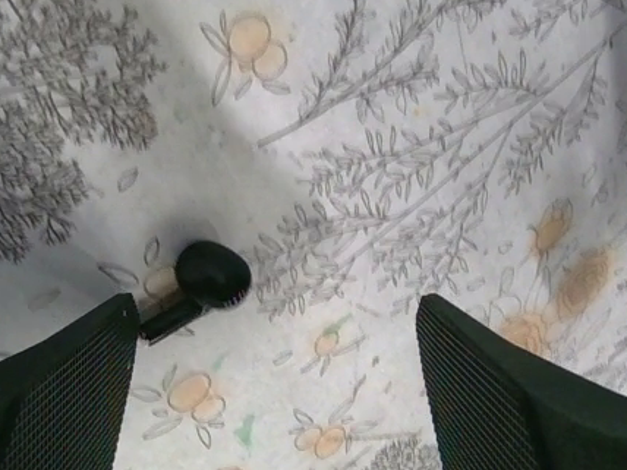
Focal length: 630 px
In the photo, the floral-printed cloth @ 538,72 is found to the right of the gripper.
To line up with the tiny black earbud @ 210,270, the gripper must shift left.
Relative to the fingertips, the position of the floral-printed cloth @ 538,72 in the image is higher.
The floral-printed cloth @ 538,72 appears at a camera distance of 183 mm.
